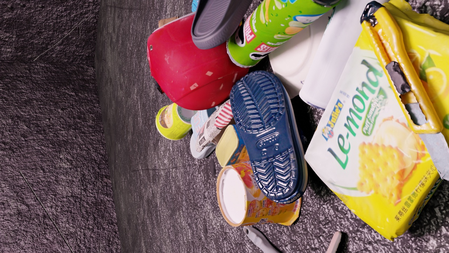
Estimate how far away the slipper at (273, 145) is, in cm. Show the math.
Edge pixels: (250, 72), (290, 203)
True size across the view ≈ 23.5 cm
Apparent size = √((290 − 250)² + (203 − 72)²) = 137 px
Focal length ≈ 320 px
Depth = focal length × true size ÷ apparent size = 320 × 23.5 ÷ 137 = 54.9 cm
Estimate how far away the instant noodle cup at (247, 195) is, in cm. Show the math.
Edge pixels: (217, 199), (301, 199)
True size across the view ≈ 15.7 cm
Apparent size = 301 − 217 = 84 px
Depth = focal length × true size ÷ apparent size = 320 × 15.7 ÷ 84 = 59.8 cm
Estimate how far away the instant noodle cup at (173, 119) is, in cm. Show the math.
Edge pixels: (156, 115), (191, 128)
True size across the view ≈ 10.8 cm
Apparent size = √((191 − 156)² + (128 − 115)²) = 37 px
Depth = focal length × true size ÷ apparent size = 320 × 10.8 ÷ 37 = 93.4 cm
